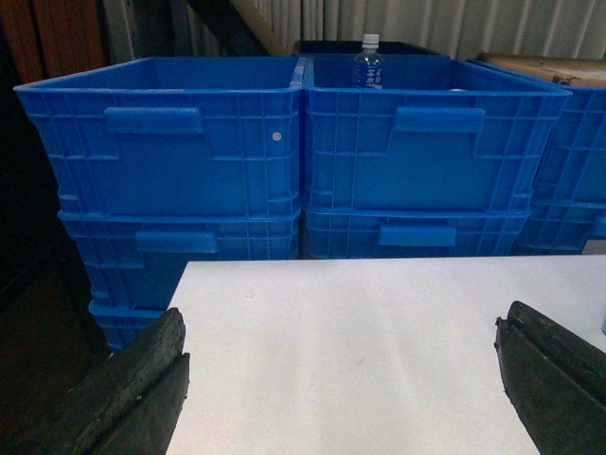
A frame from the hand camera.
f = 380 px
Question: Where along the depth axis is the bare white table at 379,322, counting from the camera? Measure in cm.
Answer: Approx. 41.2 centimetres

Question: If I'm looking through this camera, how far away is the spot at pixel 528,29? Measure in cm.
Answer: Approx. 142.9 centimetres

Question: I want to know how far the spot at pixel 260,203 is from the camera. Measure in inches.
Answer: Approx. 18.9 inches

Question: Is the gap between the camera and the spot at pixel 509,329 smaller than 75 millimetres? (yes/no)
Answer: No

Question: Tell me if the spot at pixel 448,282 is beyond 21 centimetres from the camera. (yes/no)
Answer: Yes

